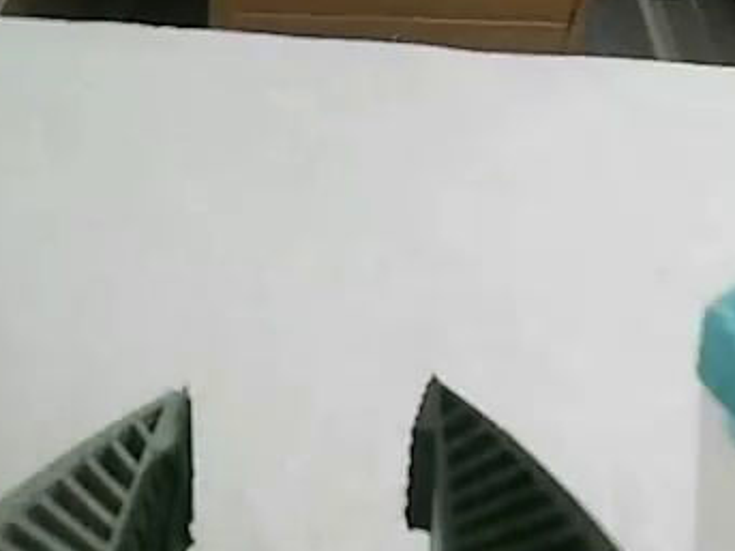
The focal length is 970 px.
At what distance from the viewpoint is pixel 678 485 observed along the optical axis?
1.433 feet

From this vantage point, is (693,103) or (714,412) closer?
(714,412)

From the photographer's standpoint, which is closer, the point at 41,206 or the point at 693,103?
the point at 41,206

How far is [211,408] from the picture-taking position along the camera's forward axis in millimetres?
440

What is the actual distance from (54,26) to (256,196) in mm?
215

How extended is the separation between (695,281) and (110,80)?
357mm

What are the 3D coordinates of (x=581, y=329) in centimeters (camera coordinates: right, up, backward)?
(10.3, -2.5, -49.1)

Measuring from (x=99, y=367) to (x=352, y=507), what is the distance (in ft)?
0.443

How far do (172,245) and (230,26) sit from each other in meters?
1.320

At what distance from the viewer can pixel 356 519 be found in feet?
1.348

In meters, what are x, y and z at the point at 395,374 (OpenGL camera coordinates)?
(0.013, -0.046, -0.462)

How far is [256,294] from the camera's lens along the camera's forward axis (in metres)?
0.488

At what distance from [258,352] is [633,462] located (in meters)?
0.172

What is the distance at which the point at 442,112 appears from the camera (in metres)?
0.593

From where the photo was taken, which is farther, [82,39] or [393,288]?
[82,39]

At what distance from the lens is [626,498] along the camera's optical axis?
430 millimetres

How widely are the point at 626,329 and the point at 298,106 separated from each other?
0.757ft

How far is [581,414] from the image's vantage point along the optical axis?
17.99 inches

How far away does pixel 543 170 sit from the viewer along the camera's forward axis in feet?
1.858

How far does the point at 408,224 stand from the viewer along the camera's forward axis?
0.530 meters

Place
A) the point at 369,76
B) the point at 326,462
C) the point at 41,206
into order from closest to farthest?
the point at 326,462 < the point at 41,206 < the point at 369,76

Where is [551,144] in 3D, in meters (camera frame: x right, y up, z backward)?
(0.107, 0.077, -0.581)

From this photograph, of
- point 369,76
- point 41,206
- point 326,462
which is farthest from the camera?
point 369,76
